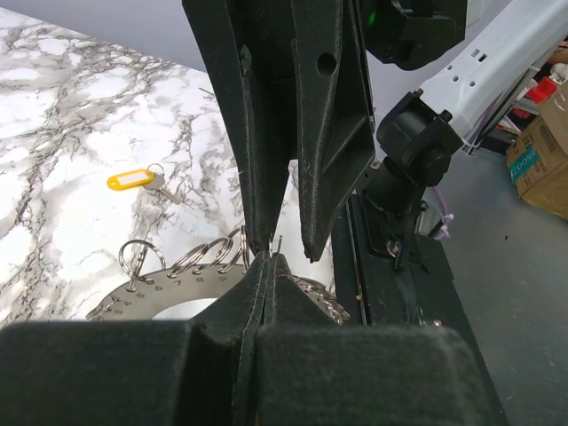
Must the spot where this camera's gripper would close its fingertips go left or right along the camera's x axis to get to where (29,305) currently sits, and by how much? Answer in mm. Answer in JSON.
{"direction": "left", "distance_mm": 187}

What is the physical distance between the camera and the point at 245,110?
0.511 feet

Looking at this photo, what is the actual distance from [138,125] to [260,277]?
40.9cm

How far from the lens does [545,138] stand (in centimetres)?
62.3

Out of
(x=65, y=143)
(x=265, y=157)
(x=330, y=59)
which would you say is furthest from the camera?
(x=65, y=143)

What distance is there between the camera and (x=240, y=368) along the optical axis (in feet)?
0.169

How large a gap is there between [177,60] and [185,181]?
1.142 feet

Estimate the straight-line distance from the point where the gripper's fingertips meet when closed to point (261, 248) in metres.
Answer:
0.007

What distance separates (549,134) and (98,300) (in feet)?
2.434

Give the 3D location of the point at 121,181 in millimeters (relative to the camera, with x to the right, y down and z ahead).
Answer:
(-176, -38, 369)

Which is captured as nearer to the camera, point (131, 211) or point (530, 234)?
point (131, 211)

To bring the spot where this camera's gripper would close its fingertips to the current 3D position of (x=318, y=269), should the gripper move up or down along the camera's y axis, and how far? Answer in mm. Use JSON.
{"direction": "down", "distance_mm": 37}

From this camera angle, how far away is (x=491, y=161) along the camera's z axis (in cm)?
71.6

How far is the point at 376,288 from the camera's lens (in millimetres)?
383

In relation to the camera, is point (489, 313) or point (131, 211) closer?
point (131, 211)

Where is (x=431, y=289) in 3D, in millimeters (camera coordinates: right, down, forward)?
(170, 85, 403)

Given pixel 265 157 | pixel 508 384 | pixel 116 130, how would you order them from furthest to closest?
pixel 116 130, pixel 508 384, pixel 265 157

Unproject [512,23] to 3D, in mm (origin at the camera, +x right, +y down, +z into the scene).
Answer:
(221, -189, 336)

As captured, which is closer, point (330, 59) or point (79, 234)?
point (330, 59)

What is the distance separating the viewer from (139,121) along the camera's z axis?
45.7cm

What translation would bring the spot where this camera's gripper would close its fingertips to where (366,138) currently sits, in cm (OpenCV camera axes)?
(4.9, -6.0, 3.4)

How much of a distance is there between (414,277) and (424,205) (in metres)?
0.159

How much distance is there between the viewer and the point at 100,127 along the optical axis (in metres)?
0.424

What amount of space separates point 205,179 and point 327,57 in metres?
0.299

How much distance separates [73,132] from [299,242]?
29.3cm

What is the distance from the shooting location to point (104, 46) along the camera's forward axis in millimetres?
565

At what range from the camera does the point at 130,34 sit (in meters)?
0.609
